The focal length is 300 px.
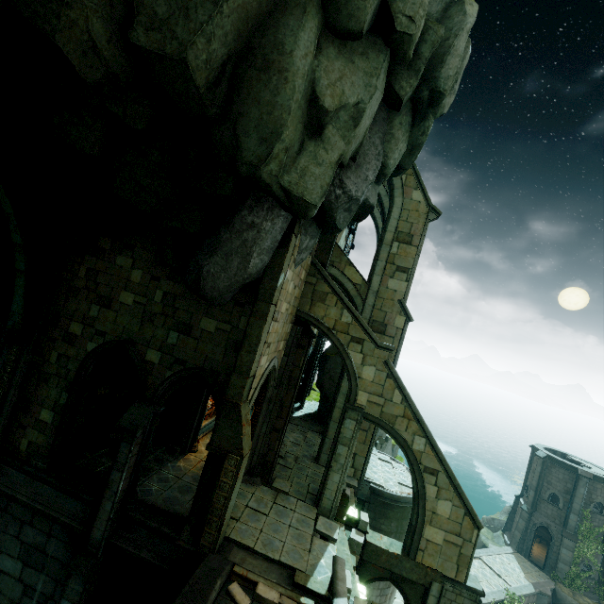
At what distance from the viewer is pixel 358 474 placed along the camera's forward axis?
54.4 feet

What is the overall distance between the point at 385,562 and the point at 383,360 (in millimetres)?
7948

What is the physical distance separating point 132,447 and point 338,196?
10.6 meters

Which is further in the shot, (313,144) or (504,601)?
(504,601)

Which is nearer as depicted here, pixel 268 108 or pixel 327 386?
pixel 268 108

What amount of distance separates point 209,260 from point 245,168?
2891 millimetres

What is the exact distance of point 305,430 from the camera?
69.6ft

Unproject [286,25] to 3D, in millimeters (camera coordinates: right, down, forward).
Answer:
(-388, -6900, 7523)

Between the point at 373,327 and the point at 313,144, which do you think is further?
the point at 373,327

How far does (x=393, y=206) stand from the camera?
17.6 metres

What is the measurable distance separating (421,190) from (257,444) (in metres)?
16.1

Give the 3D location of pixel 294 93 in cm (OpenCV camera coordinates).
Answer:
(-18, -533, 774)

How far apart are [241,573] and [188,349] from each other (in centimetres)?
677

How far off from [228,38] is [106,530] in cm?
1431

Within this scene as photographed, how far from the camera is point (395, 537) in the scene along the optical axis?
1656 cm

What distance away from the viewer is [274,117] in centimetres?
789

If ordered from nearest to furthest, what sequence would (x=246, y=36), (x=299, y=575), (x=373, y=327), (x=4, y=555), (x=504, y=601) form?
(x=246, y=36)
(x=299, y=575)
(x=4, y=555)
(x=373, y=327)
(x=504, y=601)

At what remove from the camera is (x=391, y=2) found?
828 centimetres

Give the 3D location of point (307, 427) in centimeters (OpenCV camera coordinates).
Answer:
(37, 910, 2181)

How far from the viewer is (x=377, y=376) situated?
12.9 m

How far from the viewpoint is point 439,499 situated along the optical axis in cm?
1205

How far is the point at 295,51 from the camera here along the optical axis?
7539 mm

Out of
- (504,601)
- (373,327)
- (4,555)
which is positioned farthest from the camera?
(504,601)
